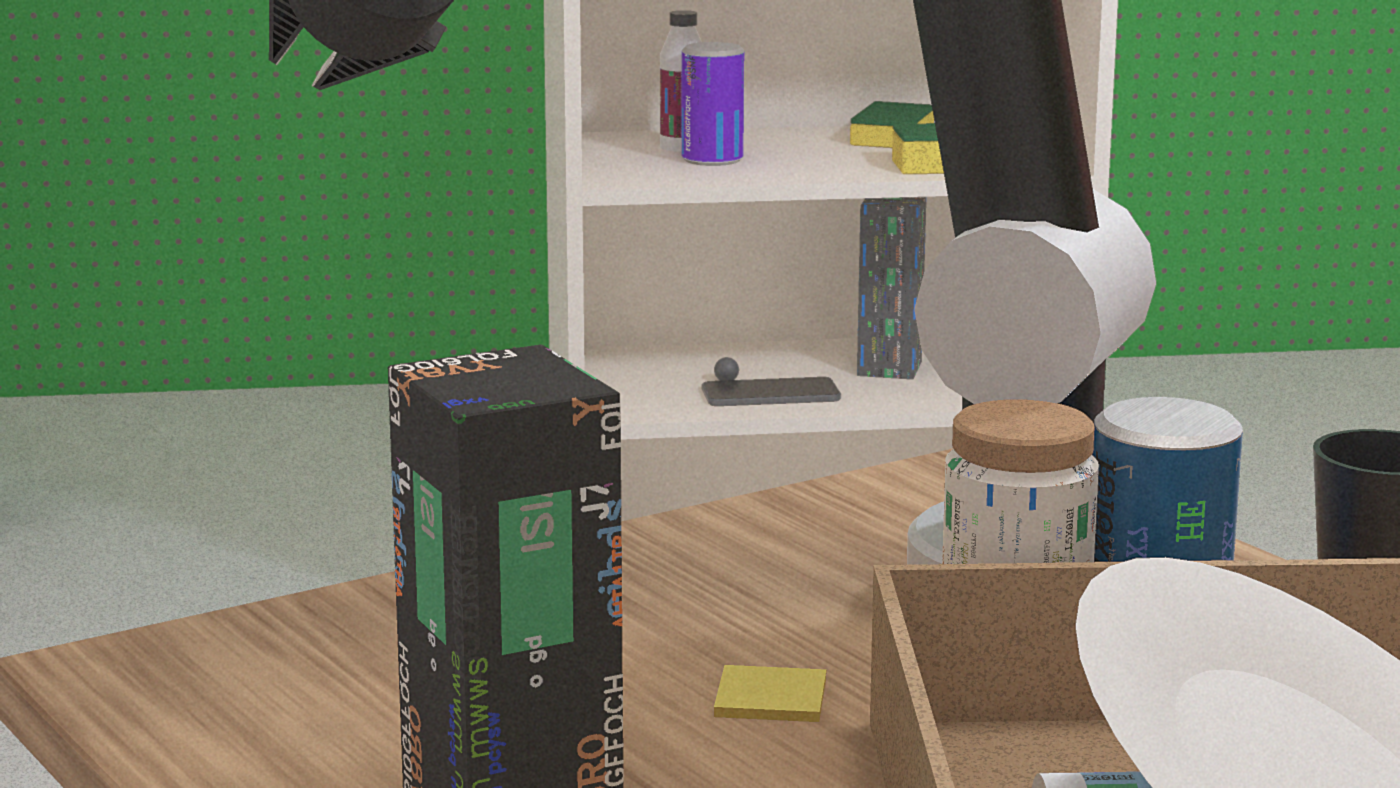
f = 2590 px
the point at (294, 707) z distance from camera ... 1.16 m
the point at (1342, 10)/the tile seen at (770, 693) farther from lens ... The point at (1342, 10)
the point at (1337, 425) depth from viewpoint ... 3.57 m
the point at (939, 632) distance to camera ... 1.12 m
Distance (the point at (939, 632), the point at (1342, 10)) ... 2.85 m
camera proximity the point at (485, 625) vs the point at (798, 679) ... The point at (485, 625)
dist the point at (1337, 425) to the point at (294, 707) ... 2.64 m
